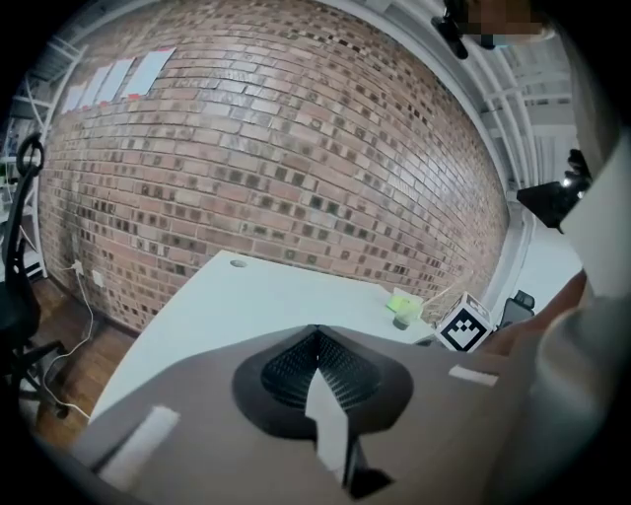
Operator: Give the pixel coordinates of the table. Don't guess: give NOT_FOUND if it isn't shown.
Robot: column 247, row 307
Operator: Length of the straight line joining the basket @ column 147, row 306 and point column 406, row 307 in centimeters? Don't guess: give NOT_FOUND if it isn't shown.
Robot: NOT_FOUND
